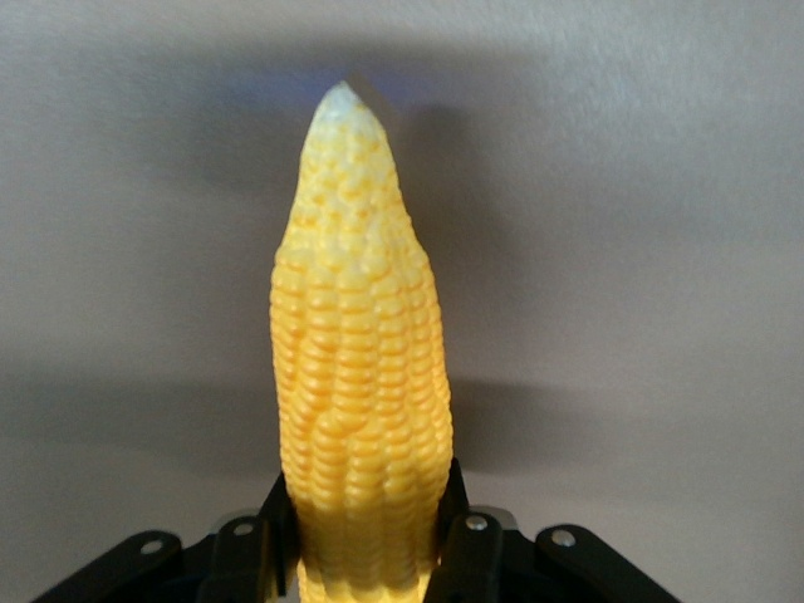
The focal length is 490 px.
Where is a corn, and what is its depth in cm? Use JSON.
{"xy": [356, 313], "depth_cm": 10.5}
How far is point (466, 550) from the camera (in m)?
0.103
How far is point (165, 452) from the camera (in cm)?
17.1
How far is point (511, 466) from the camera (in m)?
0.159
